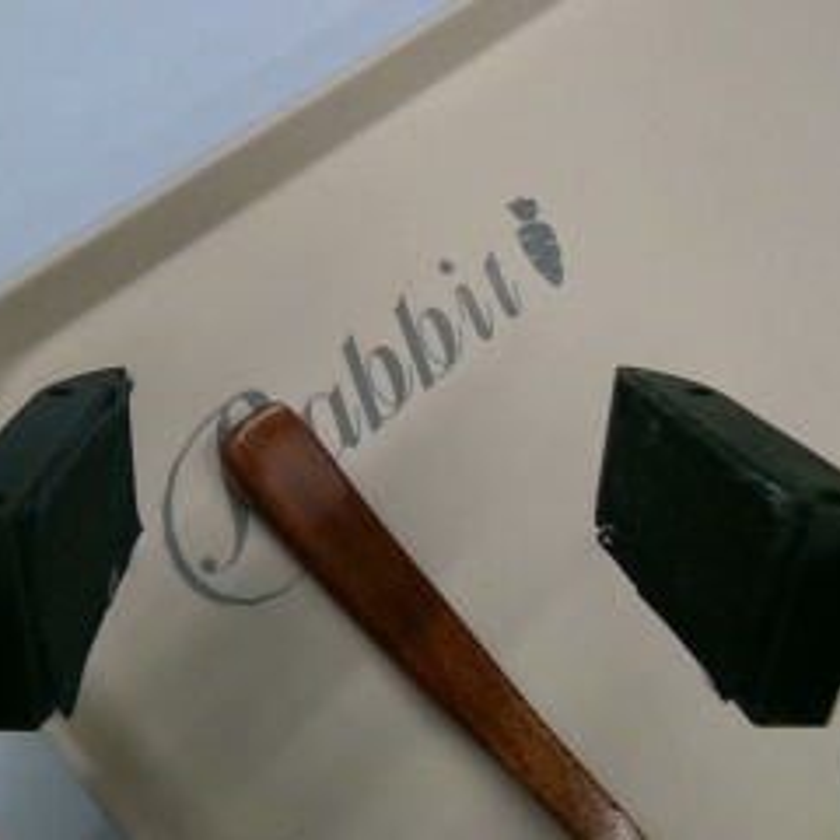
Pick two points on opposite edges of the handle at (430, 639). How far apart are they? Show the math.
Actual size ≈ 1.3 cm
Opposite edges: (397, 666), (457, 618)
Apparent size = √((457 − 397)² + (666 − 618)²) = 77 px
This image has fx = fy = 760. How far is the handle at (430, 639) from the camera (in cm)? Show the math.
Distance = focal length × actual size ÷ apparent size = 760 × 1.3 ÷ 77 = 12.8 cm
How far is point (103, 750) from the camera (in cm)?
11.3
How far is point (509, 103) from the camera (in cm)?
16.6
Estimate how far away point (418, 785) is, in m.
0.123
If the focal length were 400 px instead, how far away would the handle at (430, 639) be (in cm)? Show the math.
Distance = focal length × actual size ÷ apparent size = 400 × 1.3 ÷ 77 = 6.8 cm
